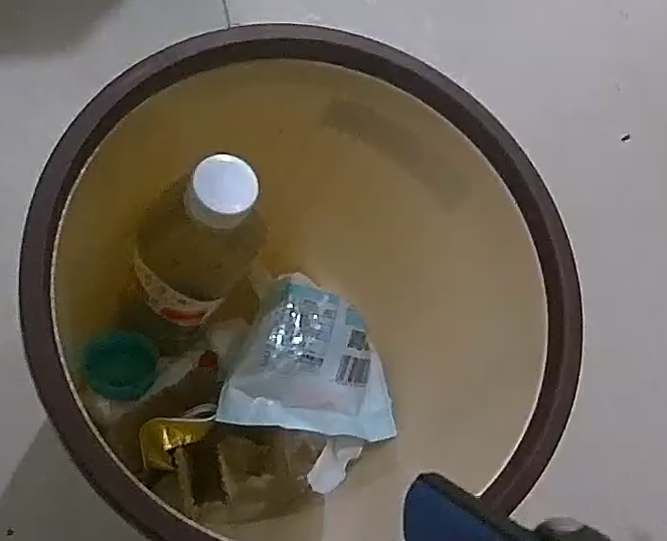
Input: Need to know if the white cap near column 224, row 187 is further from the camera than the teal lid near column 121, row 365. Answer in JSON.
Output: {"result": false}
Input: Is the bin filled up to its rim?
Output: No, there is still plenty of empty space inside it.
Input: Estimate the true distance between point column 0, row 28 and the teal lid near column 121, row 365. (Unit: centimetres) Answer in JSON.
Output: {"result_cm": 32.8}
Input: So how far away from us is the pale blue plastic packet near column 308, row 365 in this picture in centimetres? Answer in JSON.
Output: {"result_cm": 45.1}
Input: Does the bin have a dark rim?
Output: Yes, a dark brown one.
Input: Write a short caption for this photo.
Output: A view down into a round bin holding a bottle, a plastic packet and other bits of rubbish.
